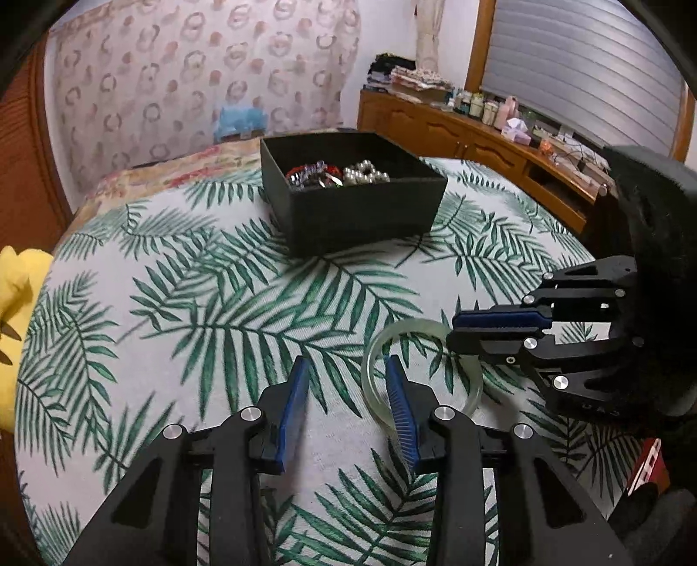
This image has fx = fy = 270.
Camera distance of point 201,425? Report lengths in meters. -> Roughly 0.110 metres.
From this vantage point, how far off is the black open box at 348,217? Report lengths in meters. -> I'd say 0.181 metres.
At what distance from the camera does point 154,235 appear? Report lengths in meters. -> Roughly 0.198 metres.
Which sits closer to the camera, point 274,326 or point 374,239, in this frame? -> I'd say point 274,326.
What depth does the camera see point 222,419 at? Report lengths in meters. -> Approximately 0.114 metres.
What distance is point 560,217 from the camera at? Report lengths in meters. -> Approximately 0.870 metres.
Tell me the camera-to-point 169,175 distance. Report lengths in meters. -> Looks like 0.905 metres.
